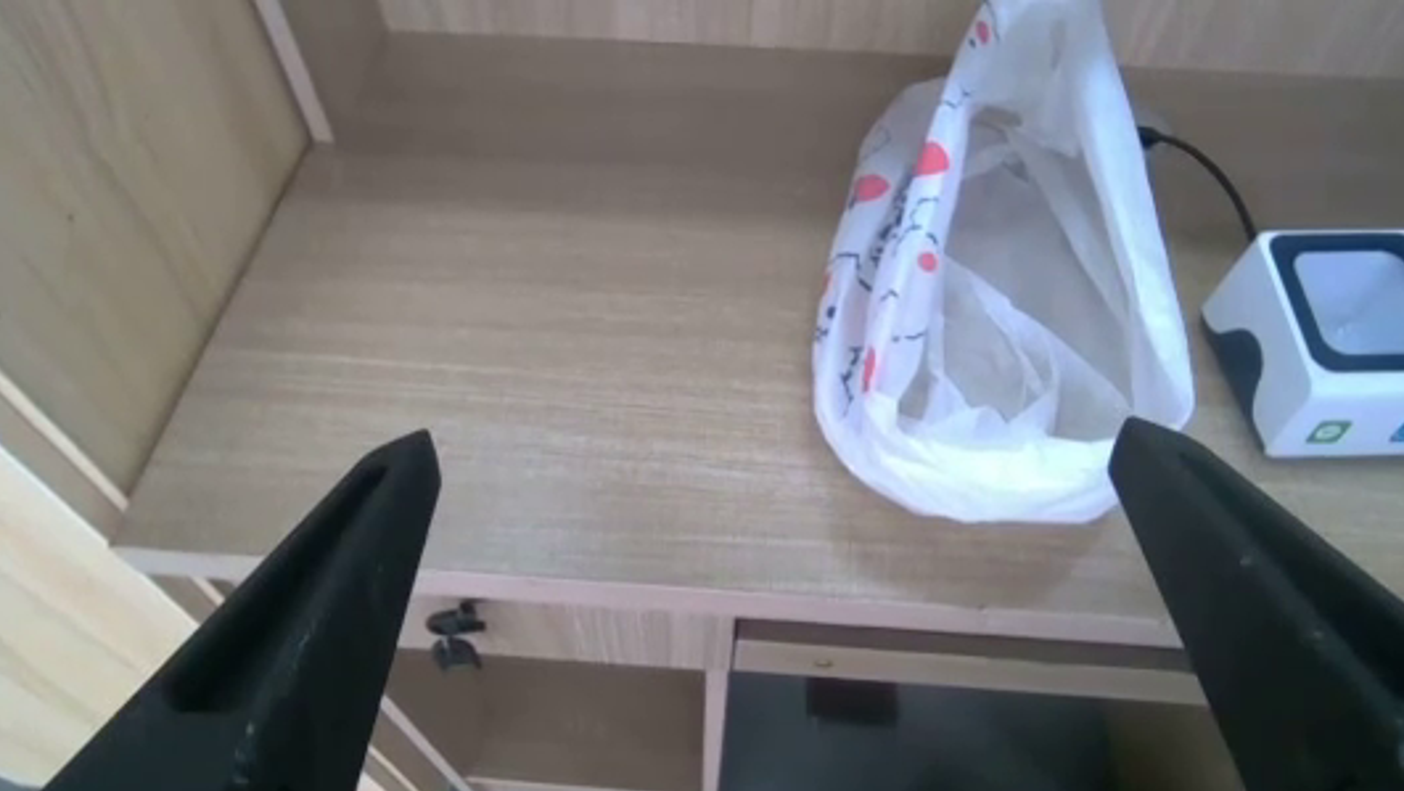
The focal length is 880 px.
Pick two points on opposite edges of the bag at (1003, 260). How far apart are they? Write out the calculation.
True size ~ 16.9 cm
Opposite edges: (831, 260), (1167, 260)
Size in pixels = 1167 - 831 = 336 px
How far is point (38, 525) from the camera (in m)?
0.450
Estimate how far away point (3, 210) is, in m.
0.372
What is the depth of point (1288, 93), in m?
0.664
